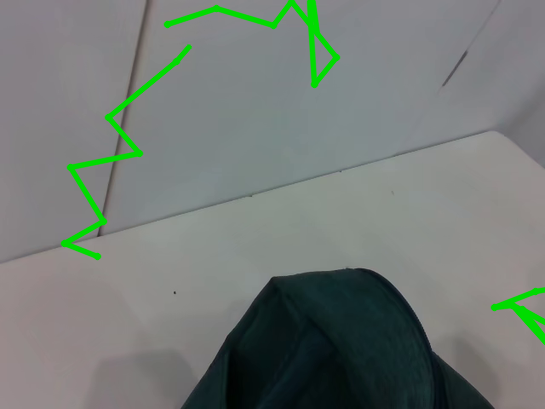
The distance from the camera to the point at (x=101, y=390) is 32.5 cm.
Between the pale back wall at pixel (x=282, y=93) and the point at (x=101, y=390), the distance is 24.5 cm.
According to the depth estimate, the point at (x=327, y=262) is 47.4 cm from the camera.
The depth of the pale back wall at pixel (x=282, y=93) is 40.4 cm.
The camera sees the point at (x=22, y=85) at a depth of 26.8 cm.
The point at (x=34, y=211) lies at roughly 34.2 cm from the camera.
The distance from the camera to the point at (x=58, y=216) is 35.9 cm.
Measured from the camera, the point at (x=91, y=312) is 35.8 cm away.
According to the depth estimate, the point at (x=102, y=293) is 37.0 cm from the camera.
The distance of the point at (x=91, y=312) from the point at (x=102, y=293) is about 1.7 cm.
